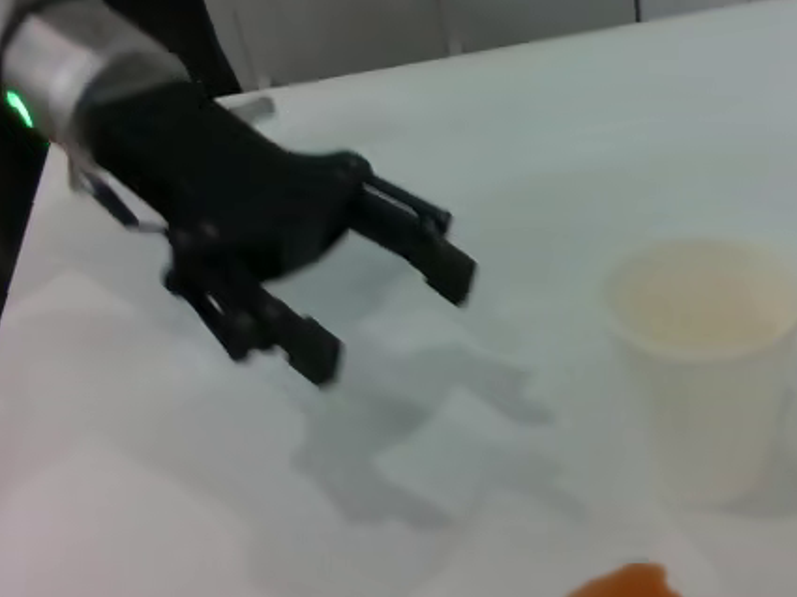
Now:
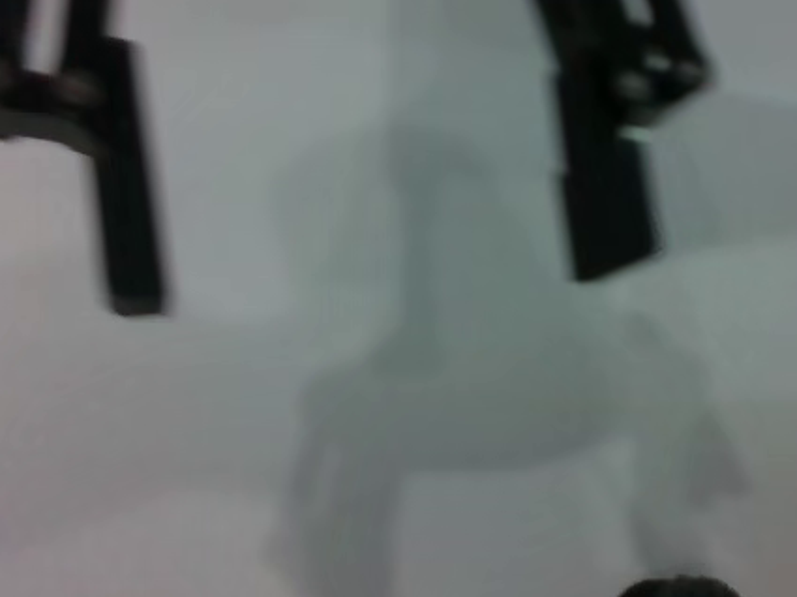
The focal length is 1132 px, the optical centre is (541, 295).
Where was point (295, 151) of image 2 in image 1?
[220, 388]
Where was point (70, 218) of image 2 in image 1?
[89, 468]
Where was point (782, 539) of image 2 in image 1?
[568, 501]
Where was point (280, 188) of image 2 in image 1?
[217, 412]
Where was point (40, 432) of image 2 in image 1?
[110, 584]
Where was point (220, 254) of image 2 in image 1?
[190, 459]
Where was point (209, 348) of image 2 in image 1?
[198, 510]
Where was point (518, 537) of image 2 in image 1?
[413, 548]
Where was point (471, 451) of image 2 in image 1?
[374, 514]
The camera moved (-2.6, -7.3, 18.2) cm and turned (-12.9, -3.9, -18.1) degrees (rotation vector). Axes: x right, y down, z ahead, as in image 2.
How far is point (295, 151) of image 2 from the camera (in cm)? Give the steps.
In image 1: (220, 388)
Lens distortion: small
Corrected for the turn = (220, 388) rotated by (12.9, 3.9, 18.1) degrees = (324, 44)
Shift in y = 44 - 151 = -107 px
Pixels from centre = 44 - 295 = -251 px
Depth = (focal length * move down - pixels from centre * move ahead) / shift = (1132 * (-7.3) - (-251) * 18.2) / (-107) = (-8263.6 - (-4568.2)) / (-107) = -3695.4 / (-107) = 34.5 cm
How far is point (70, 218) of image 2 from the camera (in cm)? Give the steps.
In image 1: (89, 468)
Lens distortion: small
Corrected for the turn = (89, 468) rotated by (12.9, 3.9, 18.1) degrees = (182, 81)
Shift in y = 81 - 218 = -137 px
Pixels from centre = 81 - 295 = -214 px
Depth = (focal length * move down - pixels from centre * move ahead) / shift = (1132 * (-7.3) - (-214) * 18.2) / (-137) = (-8263.6 - (-3894.8)) / (-137) = -4368.8 / (-137) = 31.9 cm
